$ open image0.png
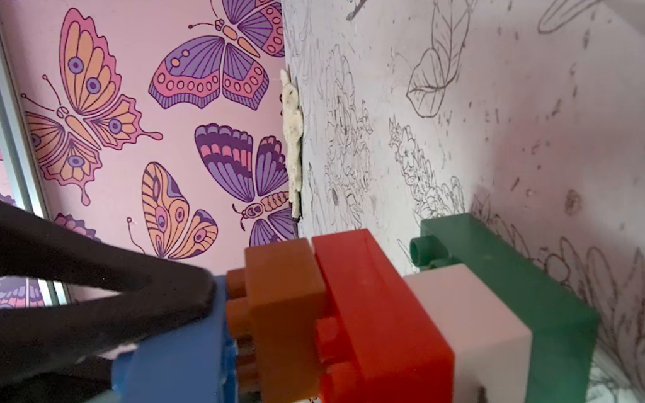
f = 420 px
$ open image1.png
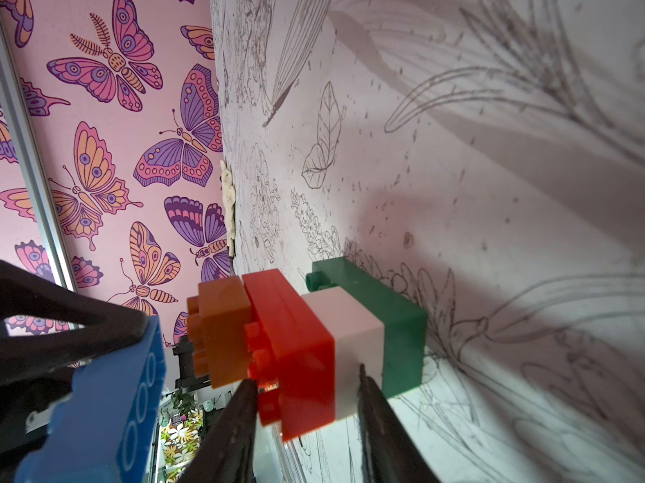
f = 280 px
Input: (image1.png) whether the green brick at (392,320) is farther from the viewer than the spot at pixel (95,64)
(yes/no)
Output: No
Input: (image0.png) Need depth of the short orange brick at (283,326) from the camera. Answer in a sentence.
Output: That's 11.2 centimetres.
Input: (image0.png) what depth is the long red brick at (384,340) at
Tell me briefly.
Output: Roughly 9.2 centimetres from the viewpoint.
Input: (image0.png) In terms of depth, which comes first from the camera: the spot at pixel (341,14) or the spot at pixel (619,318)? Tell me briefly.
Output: Closer: the spot at pixel (619,318)
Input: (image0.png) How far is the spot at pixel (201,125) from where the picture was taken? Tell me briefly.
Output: 75.6 centimetres from the camera.
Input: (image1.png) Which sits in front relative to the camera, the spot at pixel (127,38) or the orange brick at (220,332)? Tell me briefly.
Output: The orange brick at (220,332).
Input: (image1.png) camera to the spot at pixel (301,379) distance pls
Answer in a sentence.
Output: It's 8.7 centimetres away.
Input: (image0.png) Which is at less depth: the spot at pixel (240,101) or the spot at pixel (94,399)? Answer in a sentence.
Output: That's the spot at pixel (94,399).
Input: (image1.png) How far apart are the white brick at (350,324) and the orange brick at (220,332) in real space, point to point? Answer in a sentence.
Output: I'd say 5.0 centimetres.
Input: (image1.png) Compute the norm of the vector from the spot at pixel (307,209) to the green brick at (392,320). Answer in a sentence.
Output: It's about 11.6 centimetres.
